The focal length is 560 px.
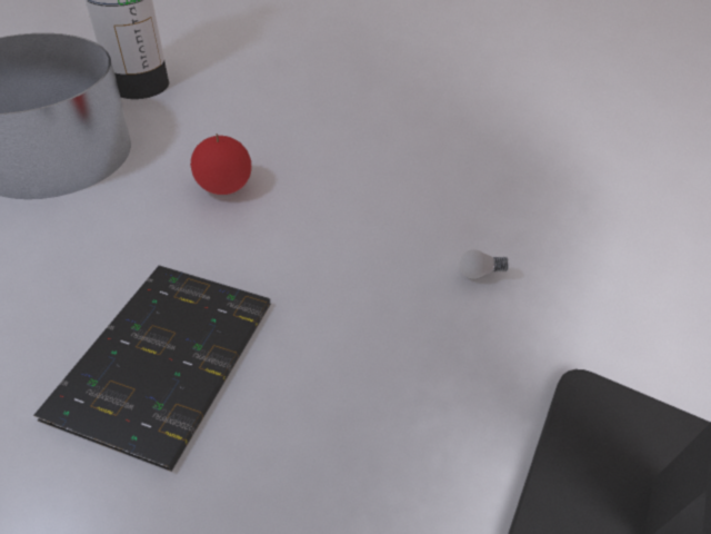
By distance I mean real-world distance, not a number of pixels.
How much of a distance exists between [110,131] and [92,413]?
1.204ft

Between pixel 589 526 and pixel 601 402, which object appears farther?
pixel 601 402

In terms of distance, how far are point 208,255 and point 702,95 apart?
33.42 inches

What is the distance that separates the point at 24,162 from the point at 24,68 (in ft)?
0.63

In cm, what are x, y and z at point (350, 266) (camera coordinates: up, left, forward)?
(0.1, 0.6, 61.9)

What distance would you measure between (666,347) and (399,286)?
273 mm

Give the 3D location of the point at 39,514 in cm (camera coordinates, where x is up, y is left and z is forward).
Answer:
(-18.6, 23.8, 42.3)

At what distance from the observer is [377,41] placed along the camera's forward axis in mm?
1017

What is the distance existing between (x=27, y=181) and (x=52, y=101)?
19.1 centimetres

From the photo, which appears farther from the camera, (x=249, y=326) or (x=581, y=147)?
(x=581, y=147)

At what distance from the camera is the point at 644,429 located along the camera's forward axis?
1.593 ft

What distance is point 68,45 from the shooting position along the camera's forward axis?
73.1cm

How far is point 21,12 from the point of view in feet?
3.38

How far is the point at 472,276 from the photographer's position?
0.60 metres

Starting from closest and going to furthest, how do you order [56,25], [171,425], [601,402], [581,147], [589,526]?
1. [589,526]
2. [171,425]
3. [601,402]
4. [581,147]
5. [56,25]

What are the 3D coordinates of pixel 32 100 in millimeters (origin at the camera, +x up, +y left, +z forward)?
(228, 444, 773)

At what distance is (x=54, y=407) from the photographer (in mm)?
474

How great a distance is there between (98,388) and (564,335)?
0.44 m

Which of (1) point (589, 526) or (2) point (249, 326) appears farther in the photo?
(2) point (249, 326)

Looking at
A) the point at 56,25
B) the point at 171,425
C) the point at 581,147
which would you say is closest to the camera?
the point at 171,425

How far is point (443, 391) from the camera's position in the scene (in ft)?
1.69

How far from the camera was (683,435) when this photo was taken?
1.586ft

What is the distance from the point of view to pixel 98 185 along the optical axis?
69.6cm
